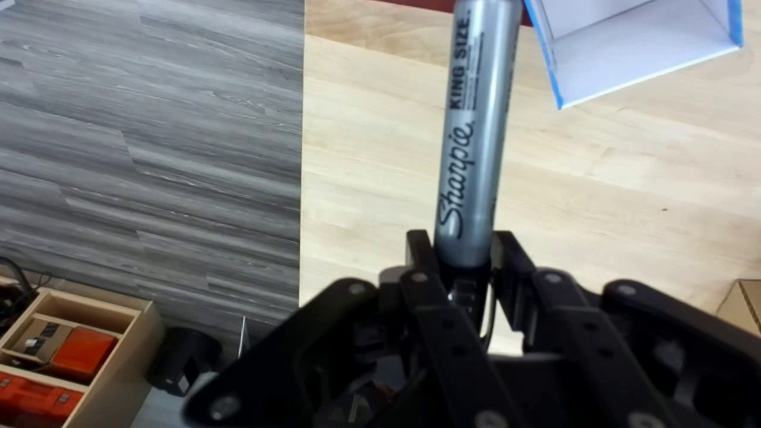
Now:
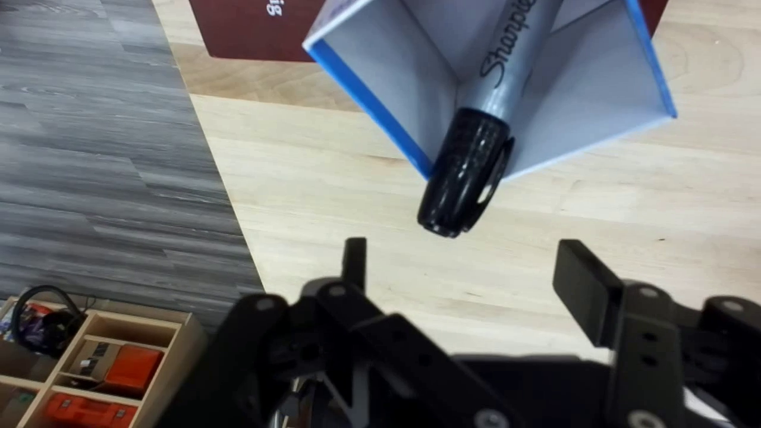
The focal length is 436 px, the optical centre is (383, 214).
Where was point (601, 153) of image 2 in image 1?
[633, 124]
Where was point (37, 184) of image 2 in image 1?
[15, 147]
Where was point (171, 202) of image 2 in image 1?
[156, 181]
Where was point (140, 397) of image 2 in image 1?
[88, 383]
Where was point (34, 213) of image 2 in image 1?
[3, 177]
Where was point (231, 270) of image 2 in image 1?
[204, 259]
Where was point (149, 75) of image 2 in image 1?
[161, 50]
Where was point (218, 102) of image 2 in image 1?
[327, 45]
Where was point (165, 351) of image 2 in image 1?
[120, 337]
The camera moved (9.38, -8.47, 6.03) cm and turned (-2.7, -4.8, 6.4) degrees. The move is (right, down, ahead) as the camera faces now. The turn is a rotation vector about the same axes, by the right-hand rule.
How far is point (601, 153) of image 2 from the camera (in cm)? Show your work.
Match in image 1: (633, 124)
Lens distortion: small
Corrected for the turn = (633, 124) rotated by (2.7, 4.8, -6.4) degrees = (674, 66)
Disparity in y = 66 - 153 = -87 px
Pixels from centre = 66 - 214 = -148 px
Depth = (focal length * move down - pixels from centre * move ahead) / disparity = (436 * (-8.47) - (-148) * 6.03) / (-87) = (-3692.92 - (-892.44)) / (-87) = -2800.48 / (-87) = 32.2 cm
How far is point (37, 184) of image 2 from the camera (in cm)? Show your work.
Match in image 1: (15, 147)
Lens distortion: small
Corrected for the turn = (15, 147) rotated by (2.7, 4.8, -6.4) degrees = (66, 168)
Disparity in x = 66 - 37 = 29 px
Pixels from centre = 66 - 383 = -317 px
Depth = (focal length * move right - pixels from centre * move ahead) / disparity = (436 * 9.38 - (-317) * 6.03) / 29 = (4089.68 - (-1911.51)) / 29 = 6001.19 / 29 = 206.9 cm
